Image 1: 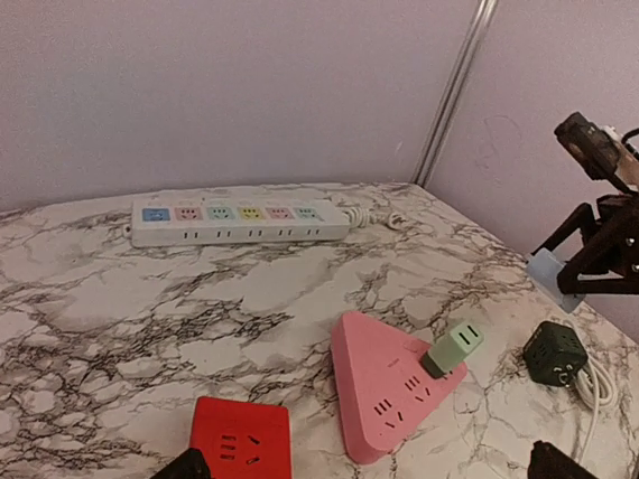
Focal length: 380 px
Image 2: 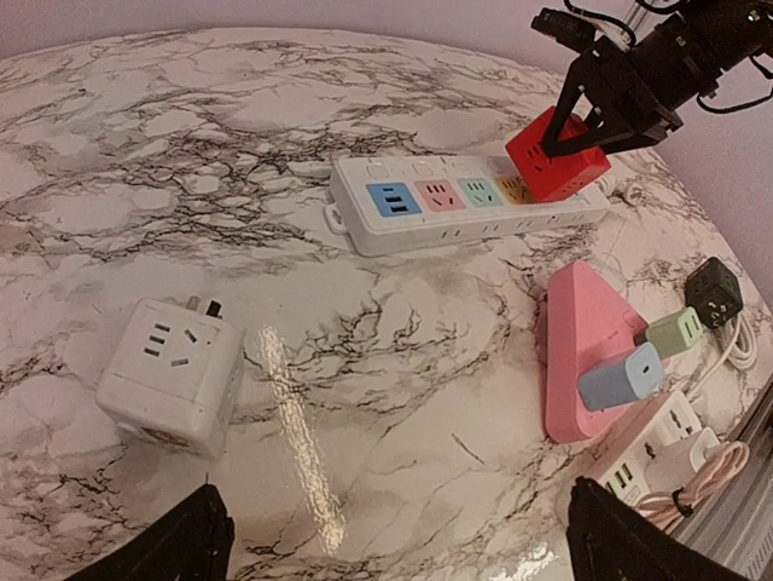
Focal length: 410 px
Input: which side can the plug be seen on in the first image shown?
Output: Right
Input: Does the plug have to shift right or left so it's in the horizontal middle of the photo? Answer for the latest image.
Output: Left
